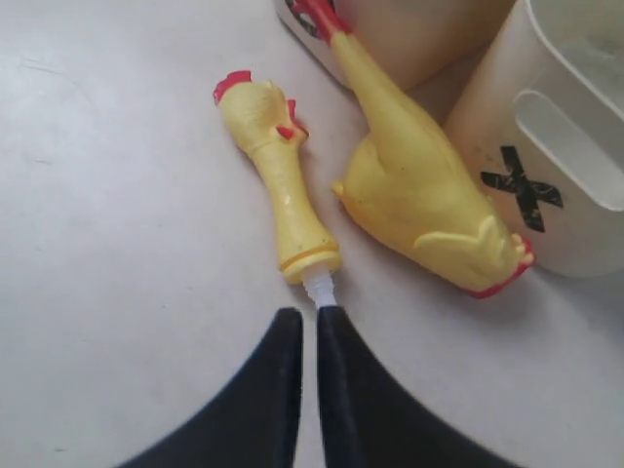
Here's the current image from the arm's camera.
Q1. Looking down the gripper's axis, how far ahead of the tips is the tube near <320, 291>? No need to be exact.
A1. Around 0.15 m forward.

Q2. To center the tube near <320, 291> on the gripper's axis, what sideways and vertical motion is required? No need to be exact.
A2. Go 0.01 m right and 0.07 m down.

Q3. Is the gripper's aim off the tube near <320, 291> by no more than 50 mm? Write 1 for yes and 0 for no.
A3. 0

